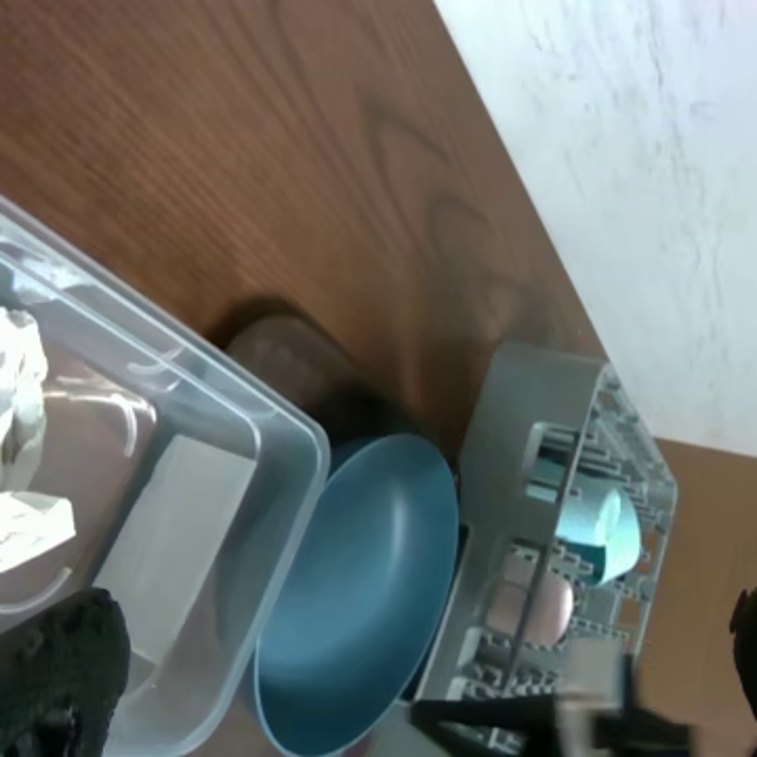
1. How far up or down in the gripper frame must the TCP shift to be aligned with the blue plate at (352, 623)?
Down 296 millimetres.
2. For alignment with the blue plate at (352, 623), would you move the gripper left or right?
Left.
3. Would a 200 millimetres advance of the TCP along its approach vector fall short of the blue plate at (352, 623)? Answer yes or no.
Yes.
